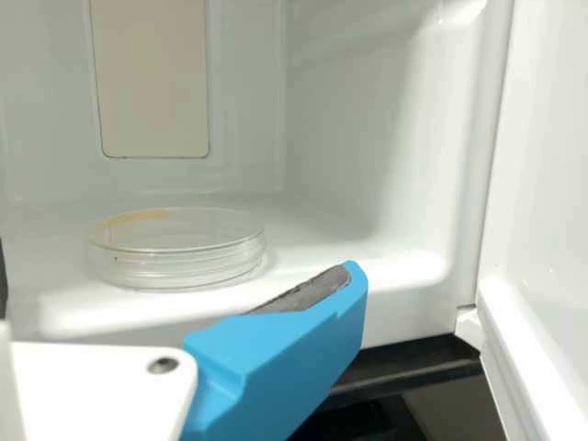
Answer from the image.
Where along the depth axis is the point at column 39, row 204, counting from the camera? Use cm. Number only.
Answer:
37.7
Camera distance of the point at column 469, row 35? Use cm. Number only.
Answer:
19.9
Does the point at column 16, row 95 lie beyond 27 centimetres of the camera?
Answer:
yes
